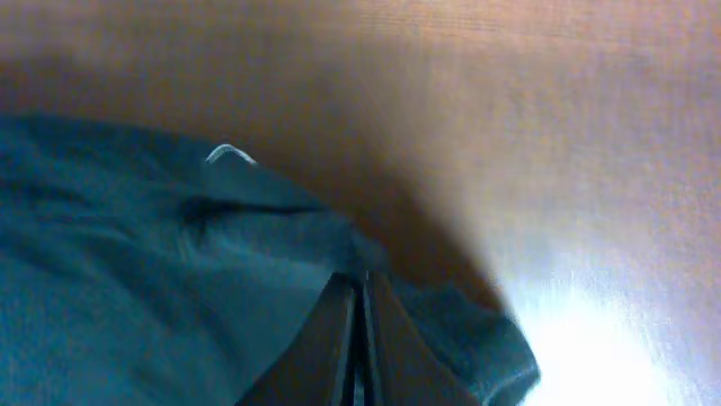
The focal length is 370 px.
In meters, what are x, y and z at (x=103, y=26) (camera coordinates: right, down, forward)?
(-0.175, -0.121, 0.249)

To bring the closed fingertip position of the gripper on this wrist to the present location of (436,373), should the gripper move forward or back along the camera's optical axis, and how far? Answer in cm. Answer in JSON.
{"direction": "back", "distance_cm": 4.0}

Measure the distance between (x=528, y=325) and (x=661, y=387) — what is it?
0.257 ft

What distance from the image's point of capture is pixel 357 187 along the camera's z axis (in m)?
0.227

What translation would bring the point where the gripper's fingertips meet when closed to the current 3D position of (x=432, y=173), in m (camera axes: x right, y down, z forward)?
(0.045, -0.052, 0.123)

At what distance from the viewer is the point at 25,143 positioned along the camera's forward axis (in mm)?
232

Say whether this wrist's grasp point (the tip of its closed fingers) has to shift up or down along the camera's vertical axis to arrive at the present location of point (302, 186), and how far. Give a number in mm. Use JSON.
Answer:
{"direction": "up", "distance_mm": 44}

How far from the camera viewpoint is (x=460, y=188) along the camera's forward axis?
0.215m

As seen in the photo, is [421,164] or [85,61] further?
[85,61]

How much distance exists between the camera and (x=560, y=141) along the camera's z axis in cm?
20.2

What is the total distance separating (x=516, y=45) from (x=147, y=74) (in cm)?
23.6

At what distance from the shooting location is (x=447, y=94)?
21.1 centimetres

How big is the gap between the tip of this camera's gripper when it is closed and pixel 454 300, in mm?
139

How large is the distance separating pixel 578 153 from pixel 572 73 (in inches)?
1.71

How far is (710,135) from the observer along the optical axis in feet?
0.615

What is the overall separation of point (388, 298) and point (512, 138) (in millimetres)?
161

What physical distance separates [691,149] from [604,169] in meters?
0.042

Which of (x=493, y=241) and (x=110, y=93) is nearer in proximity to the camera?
(x=493, y=241)

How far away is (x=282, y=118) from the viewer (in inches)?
9.12

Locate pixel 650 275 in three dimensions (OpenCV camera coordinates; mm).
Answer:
(162, 41, 200)

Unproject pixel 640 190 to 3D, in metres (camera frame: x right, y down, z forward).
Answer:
(0.154, -0.006, 0.197)

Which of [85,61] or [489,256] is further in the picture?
[85,61]

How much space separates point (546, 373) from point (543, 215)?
0.096 meters

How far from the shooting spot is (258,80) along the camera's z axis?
23.2 centimetres

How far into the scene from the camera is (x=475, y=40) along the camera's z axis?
0.670 feet
